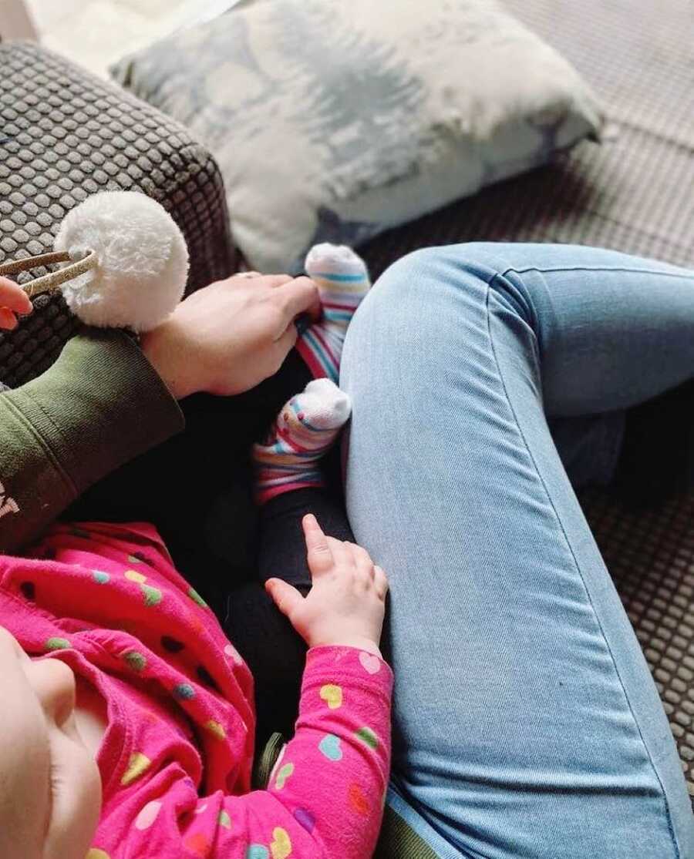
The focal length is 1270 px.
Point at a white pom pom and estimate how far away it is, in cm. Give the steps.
Location: (124, 261)
Edges: (106, 191), (141, 330)
Size in the image = sqrt((141 - 106)^2 + (330 - 191)^2) = 143 px
Physical size ≈ 9.5 cm
Depth = focal length * physical size / size in the image = 1270 * 9.5 / 143 = 84.4 cm
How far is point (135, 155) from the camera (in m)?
0.936
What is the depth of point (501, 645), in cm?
79.9
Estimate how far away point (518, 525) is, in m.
0.831
